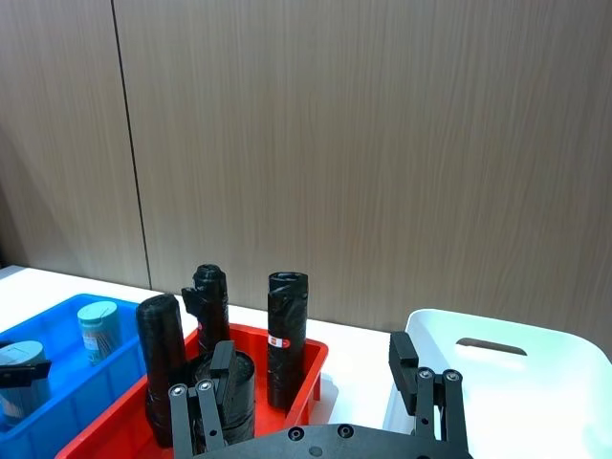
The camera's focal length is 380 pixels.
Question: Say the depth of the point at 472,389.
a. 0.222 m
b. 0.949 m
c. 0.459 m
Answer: c

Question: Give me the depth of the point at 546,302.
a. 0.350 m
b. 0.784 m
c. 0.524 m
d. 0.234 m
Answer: c

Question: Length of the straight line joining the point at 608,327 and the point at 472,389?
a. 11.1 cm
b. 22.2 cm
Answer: b

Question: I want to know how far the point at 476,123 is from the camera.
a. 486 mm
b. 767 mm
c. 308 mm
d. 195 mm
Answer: a

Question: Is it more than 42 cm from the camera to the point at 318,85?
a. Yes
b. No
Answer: a

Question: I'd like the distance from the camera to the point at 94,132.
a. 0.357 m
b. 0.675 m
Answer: b

